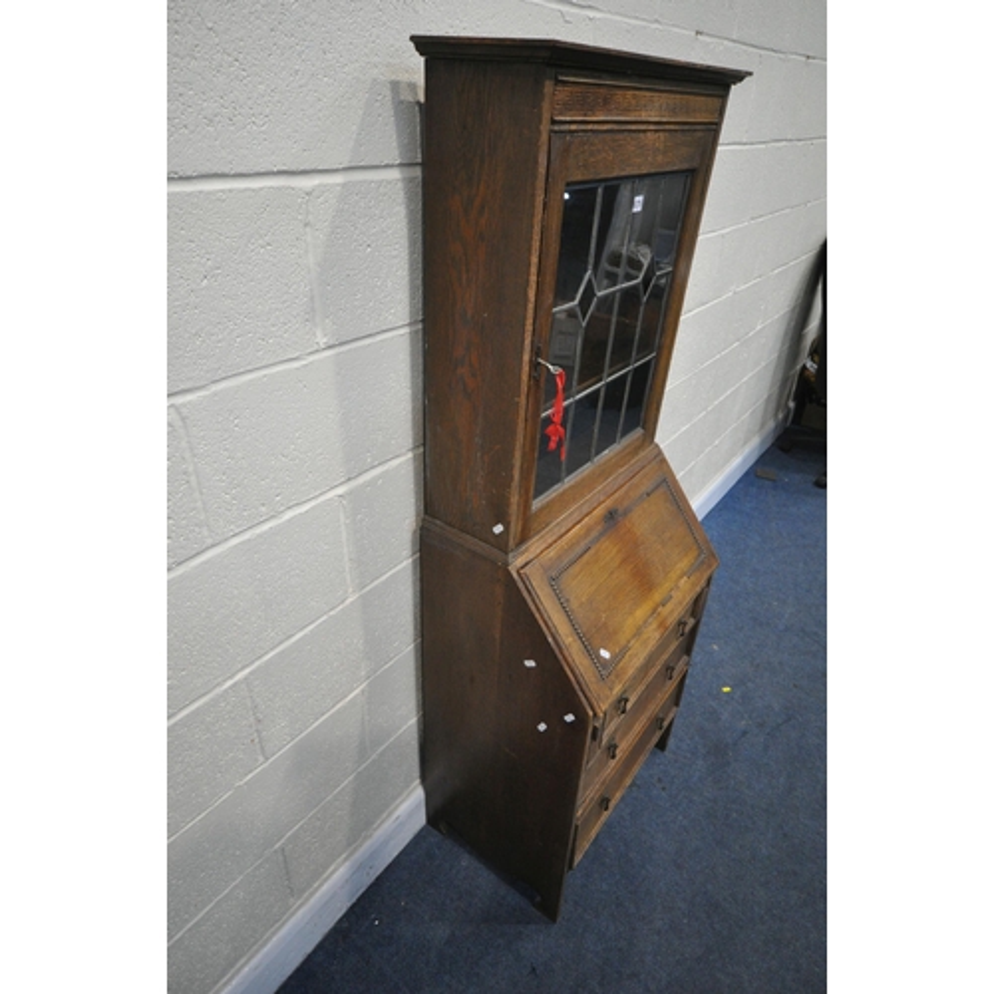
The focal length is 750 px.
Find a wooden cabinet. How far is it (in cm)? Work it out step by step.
Pixel: (555, 436)
Edge pixels: (543, 907), (567, 48)
Size in the image = √((567 − 543)² + (907 − 48)²) = 859 px
True size ≈ 165.6 cm
Distance = focal length × true size ÷ size in the image = 750 × 165.6 ÷ 859 = 144.6 cm
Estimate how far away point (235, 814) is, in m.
1.452
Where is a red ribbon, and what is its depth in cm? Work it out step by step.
Pixel: (557, 418)
Edge pixels: (559, 456), (561, 370)
Size in the image = √((561 − 559)² + (456 − 370)²) = 86 px
True size ≈ 15.5 cm
Distance = focal length × true size ÷ size in the image = 750 × 15.5 ÷ 86 = 135.2 cm
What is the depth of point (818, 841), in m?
2.081
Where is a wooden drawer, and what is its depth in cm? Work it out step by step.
Pixel: (623, 772)
Edge pixels: (571, 867), (684, 670)
Size in the image = √((684 − 571)² + (867 − 670)²) = 227 px
True size ≈ 57.3 cm
Distance = focal length × true size ÷ size in the image = 750 × 57.3 ÷ 227 = 189.3 cm
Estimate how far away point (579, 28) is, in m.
1.479
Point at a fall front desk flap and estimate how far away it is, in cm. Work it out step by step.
Pixel: (621, 581)
Edge pixels: (573, 672), (674, 478)
Size in the image = √((674 − 573)² + (672 − 478)²) = 219 px
True size ≈ 46.5 cm
Distance = focal length × true size ÷ size in the image = 750 × 46.5 ÷ 219 = 159.2 cm
